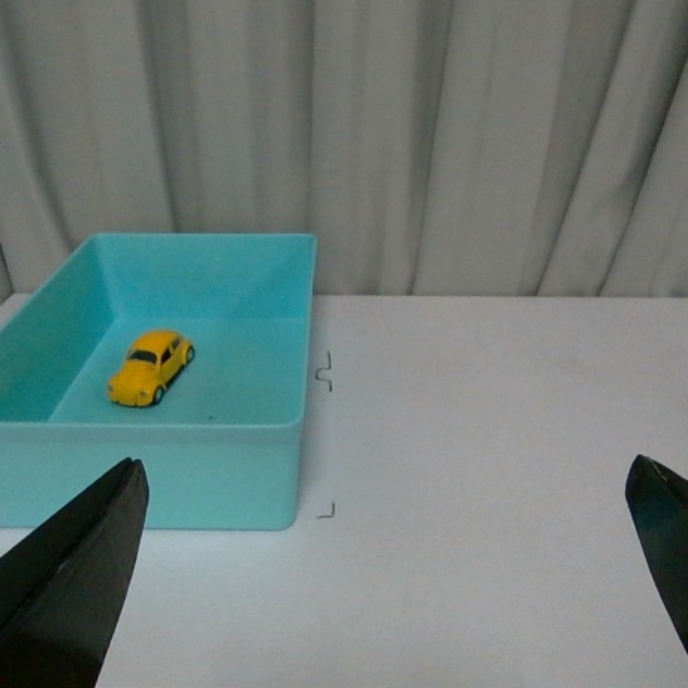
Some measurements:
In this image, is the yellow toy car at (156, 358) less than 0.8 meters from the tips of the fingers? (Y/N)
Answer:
Y.
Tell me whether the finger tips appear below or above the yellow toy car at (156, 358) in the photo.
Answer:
Below.
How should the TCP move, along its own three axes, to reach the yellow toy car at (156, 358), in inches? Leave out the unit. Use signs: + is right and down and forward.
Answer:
[-6.0, 8.0, 14.2]
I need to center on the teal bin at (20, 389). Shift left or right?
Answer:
left
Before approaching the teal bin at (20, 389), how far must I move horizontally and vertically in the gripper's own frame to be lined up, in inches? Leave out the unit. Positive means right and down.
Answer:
[-9.8, 8.0]
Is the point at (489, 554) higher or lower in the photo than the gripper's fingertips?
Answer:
Lower.
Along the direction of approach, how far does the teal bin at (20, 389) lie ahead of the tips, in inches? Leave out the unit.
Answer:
12.2
